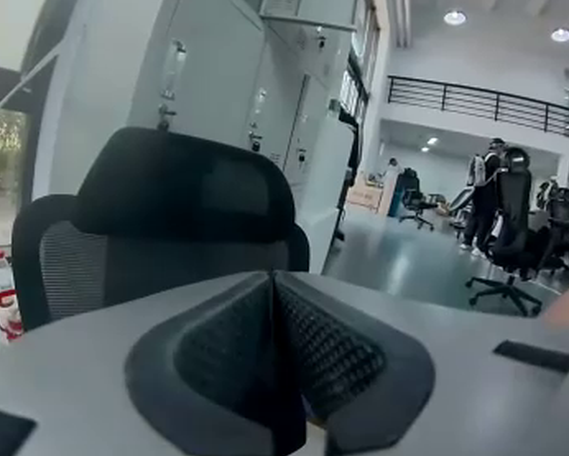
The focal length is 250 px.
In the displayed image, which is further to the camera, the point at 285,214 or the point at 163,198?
the point at 285,214

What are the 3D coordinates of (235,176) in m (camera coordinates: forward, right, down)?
(0.422, -0.085, -0.087)

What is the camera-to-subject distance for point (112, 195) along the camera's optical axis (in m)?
0.295

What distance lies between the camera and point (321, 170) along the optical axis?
4.135 ft

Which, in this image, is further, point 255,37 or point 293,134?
point 293,134

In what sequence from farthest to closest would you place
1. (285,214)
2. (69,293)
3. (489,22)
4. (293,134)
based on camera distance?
(489,22)
(293,134)
(285,214)
(69,293)

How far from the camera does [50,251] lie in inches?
11.47

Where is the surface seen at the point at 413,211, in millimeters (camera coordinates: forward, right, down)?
(4829, 2605, -231)

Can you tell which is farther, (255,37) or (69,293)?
(255,37)

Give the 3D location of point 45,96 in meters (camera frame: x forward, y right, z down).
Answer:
(0.584, -0.868, -0.404)

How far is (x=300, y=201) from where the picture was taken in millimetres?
1173

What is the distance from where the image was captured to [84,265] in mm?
323

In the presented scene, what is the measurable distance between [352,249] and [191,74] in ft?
8.339

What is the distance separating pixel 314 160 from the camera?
3.822ft

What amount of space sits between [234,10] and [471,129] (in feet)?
21.480

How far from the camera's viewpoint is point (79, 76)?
0.429 m

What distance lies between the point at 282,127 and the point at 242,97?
0.246 metres

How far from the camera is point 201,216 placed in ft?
1.300

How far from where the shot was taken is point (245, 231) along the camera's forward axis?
1.484ft

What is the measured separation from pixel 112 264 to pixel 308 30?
918 mm

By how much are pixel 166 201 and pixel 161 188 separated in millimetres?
21

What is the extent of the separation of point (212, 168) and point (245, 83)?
301 mm

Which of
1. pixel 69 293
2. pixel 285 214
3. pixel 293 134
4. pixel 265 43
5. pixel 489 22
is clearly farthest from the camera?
pixel 489 22
